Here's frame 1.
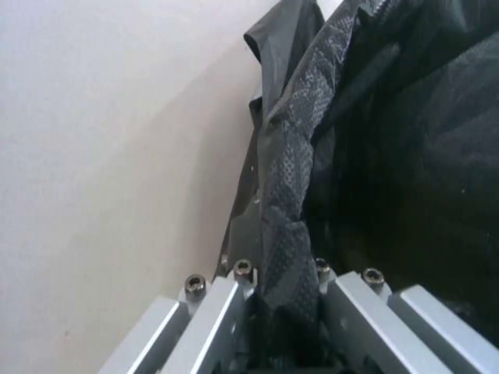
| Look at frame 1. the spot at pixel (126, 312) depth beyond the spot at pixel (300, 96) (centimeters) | 21.9 |
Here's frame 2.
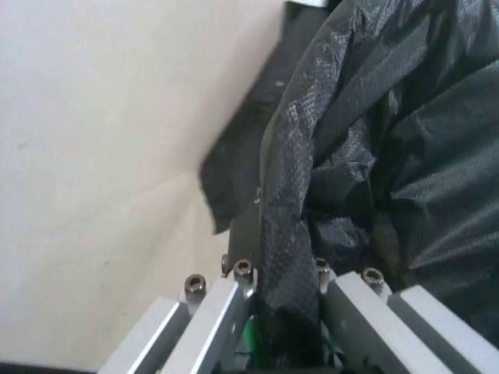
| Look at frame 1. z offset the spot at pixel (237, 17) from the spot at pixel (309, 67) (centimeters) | 15.6 |
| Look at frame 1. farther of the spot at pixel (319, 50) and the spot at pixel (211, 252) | spot at pixel (211, 252) |
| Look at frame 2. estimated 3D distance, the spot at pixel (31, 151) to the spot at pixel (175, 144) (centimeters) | 16.9 |
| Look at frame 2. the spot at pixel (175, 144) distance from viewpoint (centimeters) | 35.9 |
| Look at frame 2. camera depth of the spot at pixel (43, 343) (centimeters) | 41.4 |
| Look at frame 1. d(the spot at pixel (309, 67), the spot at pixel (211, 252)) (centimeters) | 27.8 |
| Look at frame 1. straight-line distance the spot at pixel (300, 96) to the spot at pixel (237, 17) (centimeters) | 20.1 |
